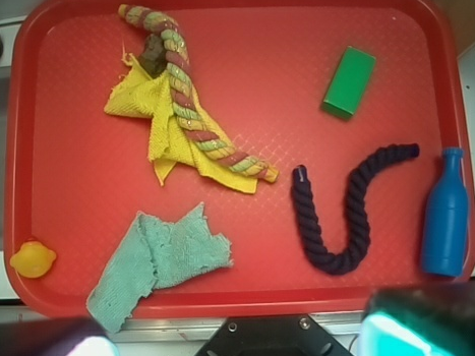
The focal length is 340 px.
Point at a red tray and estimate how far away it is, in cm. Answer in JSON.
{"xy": [266, 42], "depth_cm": 32.4}
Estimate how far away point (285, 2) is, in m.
0.32
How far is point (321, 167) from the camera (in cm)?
31.4
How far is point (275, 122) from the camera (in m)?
0.32
